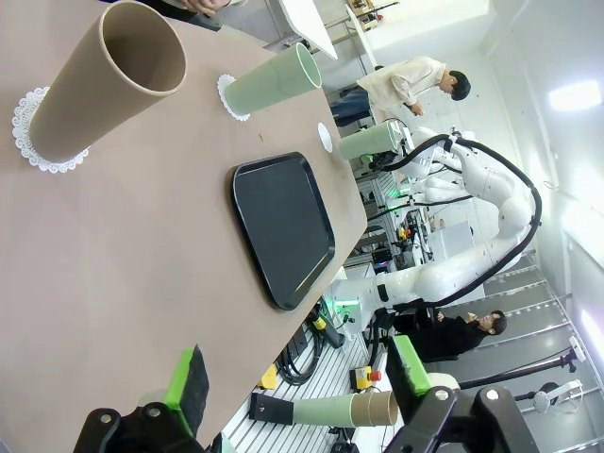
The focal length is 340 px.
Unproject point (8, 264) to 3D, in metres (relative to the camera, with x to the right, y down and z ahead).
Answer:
(-0.247, 0.028, 0.210)

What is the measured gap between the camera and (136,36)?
229mm

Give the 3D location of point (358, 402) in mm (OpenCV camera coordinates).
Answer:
(127, 383, 696)

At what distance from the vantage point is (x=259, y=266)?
1.748ft

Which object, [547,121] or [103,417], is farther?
[547,121]

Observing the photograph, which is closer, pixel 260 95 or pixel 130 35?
pixel 130 35

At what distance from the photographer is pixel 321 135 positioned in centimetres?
97.8

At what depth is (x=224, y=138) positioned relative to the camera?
54.2 centimetres

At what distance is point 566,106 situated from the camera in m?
2.652

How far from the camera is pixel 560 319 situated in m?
3.279

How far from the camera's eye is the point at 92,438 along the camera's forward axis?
0.077 metres

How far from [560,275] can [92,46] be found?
200.70 inches

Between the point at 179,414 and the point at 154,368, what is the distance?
0.878ft

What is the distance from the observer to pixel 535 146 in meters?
3.642

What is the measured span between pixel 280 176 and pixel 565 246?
4.384 m

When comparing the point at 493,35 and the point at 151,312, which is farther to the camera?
the point at 493,35

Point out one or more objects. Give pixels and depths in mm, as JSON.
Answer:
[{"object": "tan cup", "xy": [104, 80], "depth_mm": 183}, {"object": "table", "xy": [123, 275], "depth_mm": 322}]
